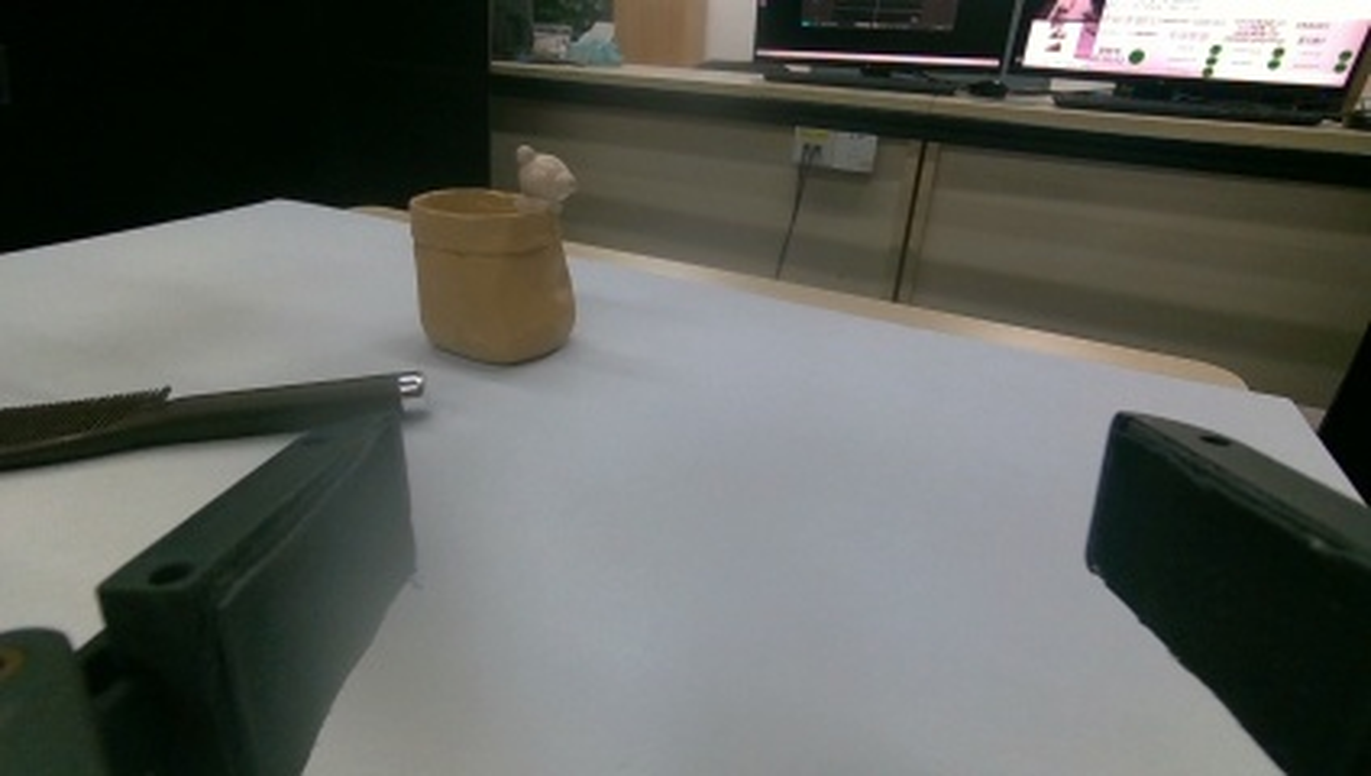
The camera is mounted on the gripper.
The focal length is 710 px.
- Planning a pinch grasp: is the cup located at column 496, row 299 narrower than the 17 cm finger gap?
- yes
